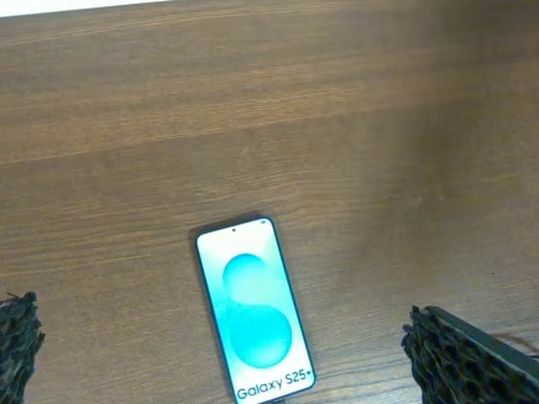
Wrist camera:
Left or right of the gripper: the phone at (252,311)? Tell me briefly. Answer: Right for the phone at (252,311).
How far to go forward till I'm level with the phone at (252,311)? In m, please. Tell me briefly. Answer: About 0.203 meters, forward only.
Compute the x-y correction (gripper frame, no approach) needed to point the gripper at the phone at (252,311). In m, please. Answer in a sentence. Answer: It's 0.020 meters to the right and 0.192 meters down in the gripper's frame.
